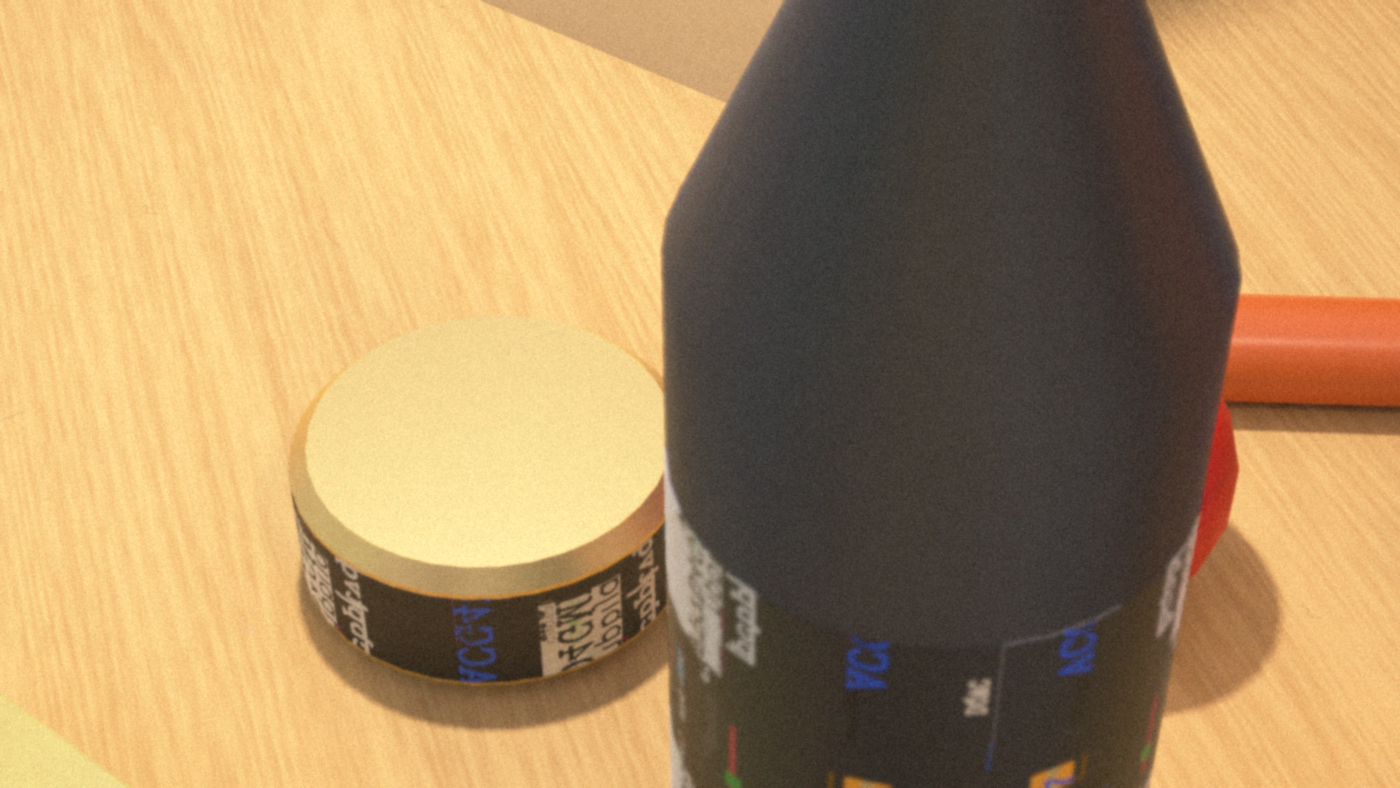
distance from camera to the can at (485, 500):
50.6 cm
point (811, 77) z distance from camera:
29.4 cm
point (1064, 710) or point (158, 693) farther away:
point (158, 693)
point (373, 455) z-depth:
51.6 cm
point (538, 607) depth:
49.7 cm
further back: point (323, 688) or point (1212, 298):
point (323, 688)
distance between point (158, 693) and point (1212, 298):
28.0 cm
